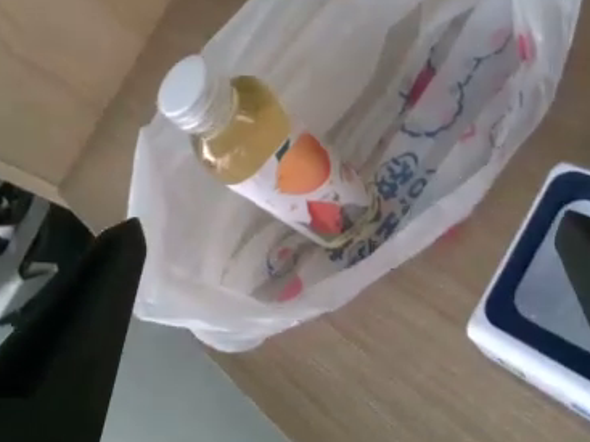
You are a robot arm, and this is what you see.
* **camera-to-bottle located at <253, 142> distance (cm):** 30.1
* **the bottle located at <253, 142> real width (cm):** 5.5
